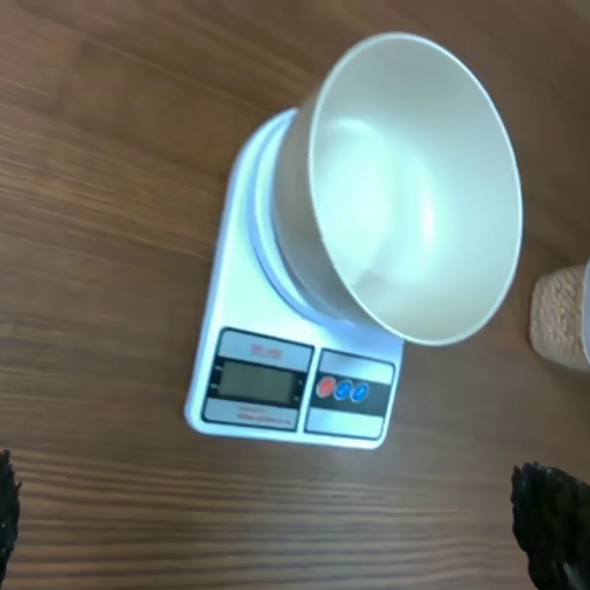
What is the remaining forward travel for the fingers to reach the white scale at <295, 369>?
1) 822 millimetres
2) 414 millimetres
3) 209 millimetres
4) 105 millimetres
3) 209 millimetres

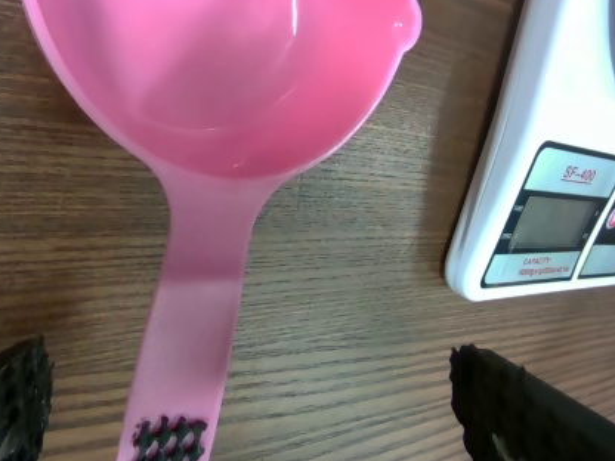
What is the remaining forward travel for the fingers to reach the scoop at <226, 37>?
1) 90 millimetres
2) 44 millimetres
2) 44 millimetres

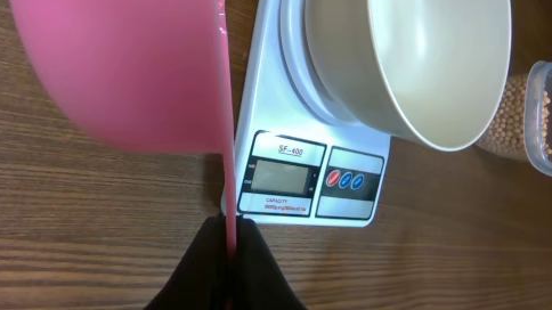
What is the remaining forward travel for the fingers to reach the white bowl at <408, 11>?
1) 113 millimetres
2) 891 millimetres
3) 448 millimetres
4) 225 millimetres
4) 225 millimetres

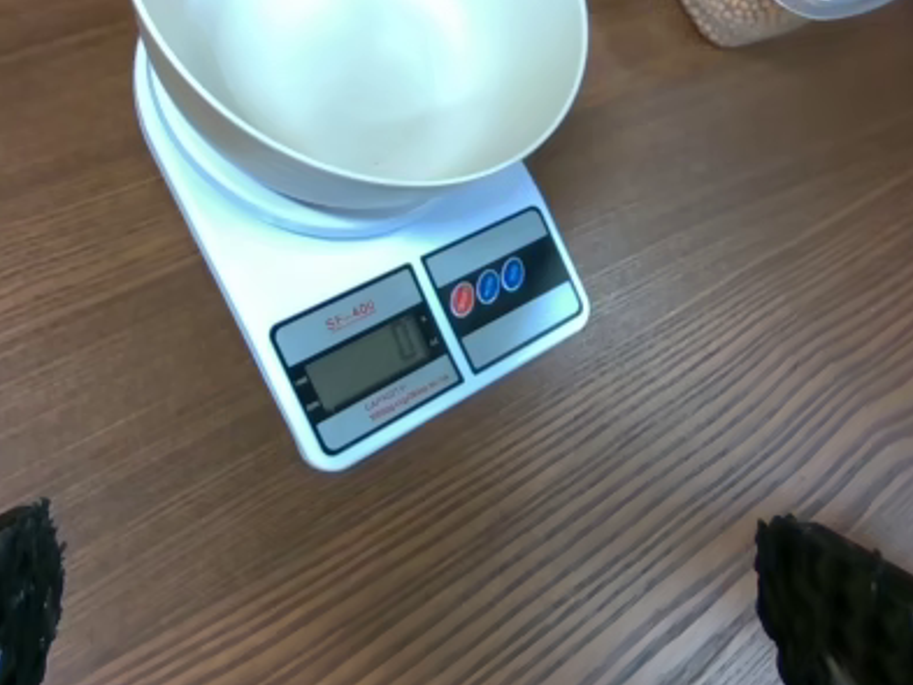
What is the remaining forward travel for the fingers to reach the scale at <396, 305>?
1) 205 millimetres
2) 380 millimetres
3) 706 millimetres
1) 205 millimetres

